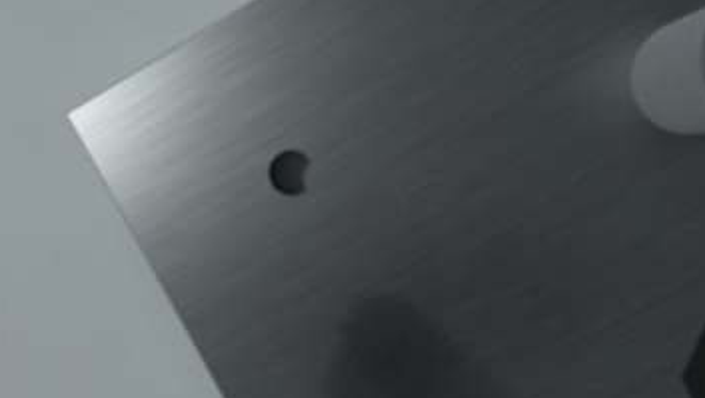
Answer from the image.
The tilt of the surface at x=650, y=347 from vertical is 90 degrees.
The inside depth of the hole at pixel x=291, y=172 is 10 mm.
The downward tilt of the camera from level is 85 degrees.
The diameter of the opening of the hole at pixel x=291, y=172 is 10 mm.
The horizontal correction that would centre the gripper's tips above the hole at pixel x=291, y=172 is 22 mm.
